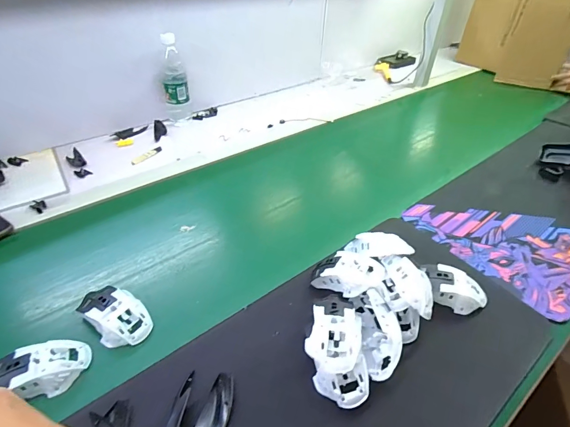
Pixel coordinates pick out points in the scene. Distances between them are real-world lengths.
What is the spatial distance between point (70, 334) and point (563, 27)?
5.161 feet

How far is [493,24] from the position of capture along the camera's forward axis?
1.324 m

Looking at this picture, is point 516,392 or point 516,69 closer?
point 516,392

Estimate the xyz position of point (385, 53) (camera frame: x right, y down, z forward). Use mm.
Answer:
(410, -653, 1412)

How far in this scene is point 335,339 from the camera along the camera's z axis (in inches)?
16.27

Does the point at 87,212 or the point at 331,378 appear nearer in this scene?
the point at 331,378

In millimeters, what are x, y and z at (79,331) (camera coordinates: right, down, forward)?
(-292, 168, 494)

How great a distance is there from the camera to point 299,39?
1.209 m

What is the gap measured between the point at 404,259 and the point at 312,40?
1003mm

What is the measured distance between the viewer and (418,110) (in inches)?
50.60

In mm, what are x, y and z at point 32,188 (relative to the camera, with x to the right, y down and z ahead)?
(-511, -51, 703)

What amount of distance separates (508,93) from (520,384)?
3.912 ft

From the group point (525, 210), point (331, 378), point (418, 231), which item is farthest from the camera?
point (525, 210)

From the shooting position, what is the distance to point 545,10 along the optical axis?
113.5cm

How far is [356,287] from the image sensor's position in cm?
47.0

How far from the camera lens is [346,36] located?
1.277 metres

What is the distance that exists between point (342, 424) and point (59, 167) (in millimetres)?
758

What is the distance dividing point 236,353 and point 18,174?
652mm

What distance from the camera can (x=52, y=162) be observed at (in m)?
0.785

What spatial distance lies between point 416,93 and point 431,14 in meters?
0.246

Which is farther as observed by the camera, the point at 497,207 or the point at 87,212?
the point at 497,207

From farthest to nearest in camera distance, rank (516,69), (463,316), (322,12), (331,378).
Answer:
(516,69) → (322,12) → (463,316) → (331,378)

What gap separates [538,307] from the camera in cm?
52.4
